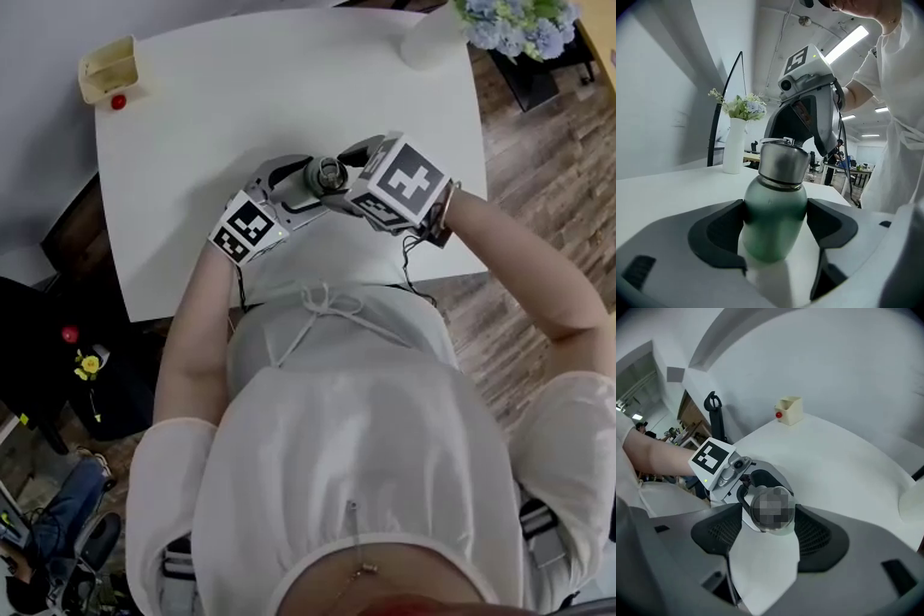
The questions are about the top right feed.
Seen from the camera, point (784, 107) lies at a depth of 15 cm.
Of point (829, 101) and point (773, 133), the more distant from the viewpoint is point (773, 133).
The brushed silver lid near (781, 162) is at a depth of 9 cm.
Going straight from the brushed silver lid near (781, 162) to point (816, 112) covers 7 cm.
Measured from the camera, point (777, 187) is 9 cm away.
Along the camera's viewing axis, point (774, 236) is 8 cm out.
